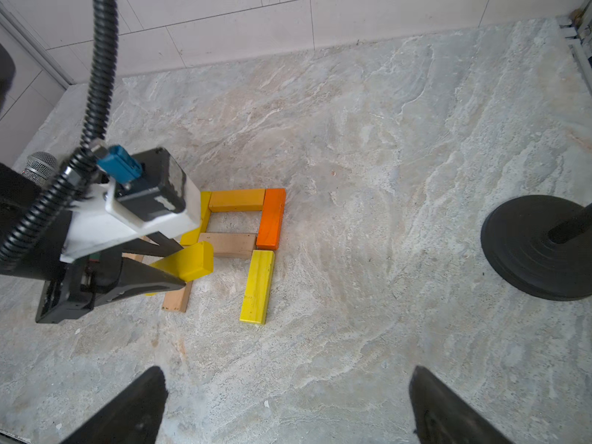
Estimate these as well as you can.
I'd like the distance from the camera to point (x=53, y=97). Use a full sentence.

From where the picture was taken, point (x=53, y=97) is about 69.0 centimetres away.

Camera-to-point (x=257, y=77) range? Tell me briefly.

The z-distance from the camera to point (x=257, y=77) is 53.0 centimetres.

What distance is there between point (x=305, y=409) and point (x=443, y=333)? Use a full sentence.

In the real scene, point (x=305, y=409) and point (x=443, y=333) are separated by 16.6 centimetres, point to point.

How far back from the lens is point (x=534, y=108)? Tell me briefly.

By my estimate, point (x=534, y=108) is 38.2 centimetres from the camera.

